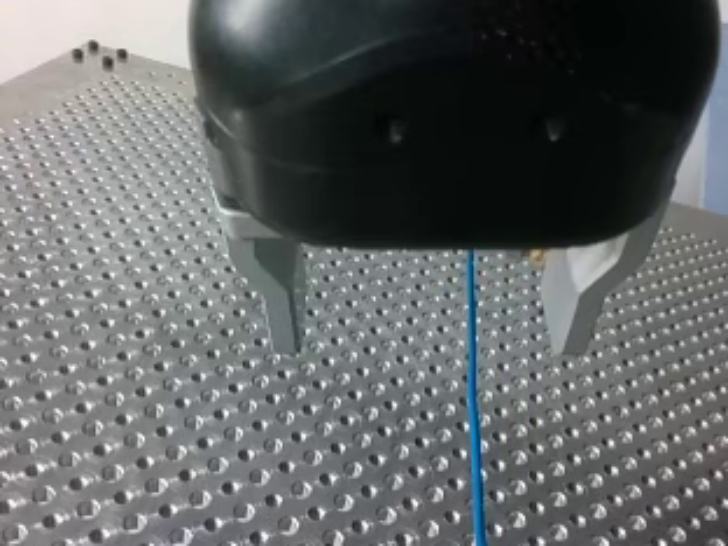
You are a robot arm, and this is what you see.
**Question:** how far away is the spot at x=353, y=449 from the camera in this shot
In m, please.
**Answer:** 0.348m

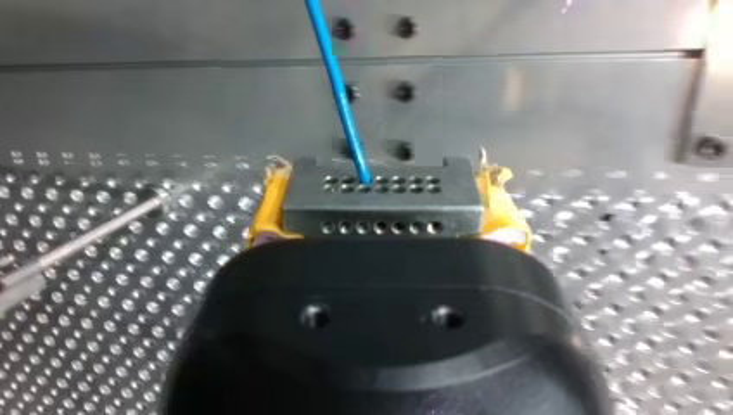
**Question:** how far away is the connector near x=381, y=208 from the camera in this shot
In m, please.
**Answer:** 0.111m

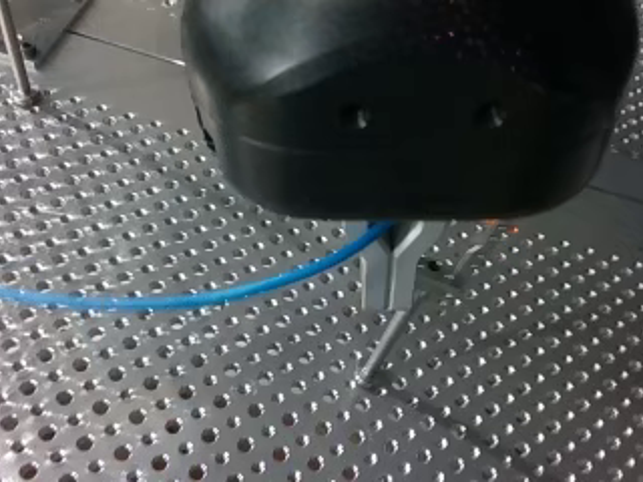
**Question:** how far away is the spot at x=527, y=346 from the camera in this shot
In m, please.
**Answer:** 0.403m

